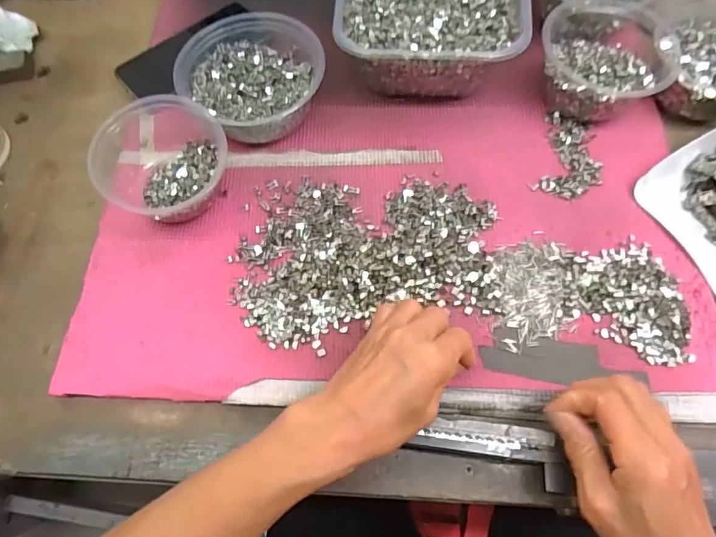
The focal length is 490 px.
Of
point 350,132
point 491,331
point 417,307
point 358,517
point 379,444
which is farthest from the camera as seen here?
point 358,517

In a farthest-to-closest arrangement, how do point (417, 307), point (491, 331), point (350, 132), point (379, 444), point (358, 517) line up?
point (358, 517), point (350, 132), point (491, 331), point (417, 307), point (379, 444)

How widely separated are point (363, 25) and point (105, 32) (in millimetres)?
332

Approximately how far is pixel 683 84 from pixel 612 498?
1.223 ft

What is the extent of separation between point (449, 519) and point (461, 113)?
2.584ft

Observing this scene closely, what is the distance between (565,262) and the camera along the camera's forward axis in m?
0.414

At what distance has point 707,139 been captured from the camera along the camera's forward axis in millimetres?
442

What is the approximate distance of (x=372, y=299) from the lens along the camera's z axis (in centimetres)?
40.1

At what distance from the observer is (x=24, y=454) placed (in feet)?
1.207

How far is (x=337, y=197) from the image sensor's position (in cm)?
44.5

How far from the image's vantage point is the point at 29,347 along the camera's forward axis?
0.402 meters

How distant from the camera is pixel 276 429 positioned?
301 mm

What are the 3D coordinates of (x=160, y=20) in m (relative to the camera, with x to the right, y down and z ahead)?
(-0.231, -0.289, 0.558)

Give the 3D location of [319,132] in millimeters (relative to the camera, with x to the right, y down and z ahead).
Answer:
(-38, -134, 479)

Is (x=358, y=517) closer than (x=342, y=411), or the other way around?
(x=342, y=411)

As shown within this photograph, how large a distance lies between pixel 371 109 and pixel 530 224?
0.631 ft

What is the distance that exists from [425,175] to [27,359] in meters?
0.381

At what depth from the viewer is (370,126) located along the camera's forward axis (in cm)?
48.4

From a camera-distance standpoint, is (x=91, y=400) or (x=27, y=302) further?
(x=27, y=302)

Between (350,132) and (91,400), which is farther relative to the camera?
(350,132)

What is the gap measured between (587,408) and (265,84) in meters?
0.396

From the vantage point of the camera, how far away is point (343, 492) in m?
0.353

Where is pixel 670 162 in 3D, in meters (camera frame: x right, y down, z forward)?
(0.272, -0.092, 0.436)
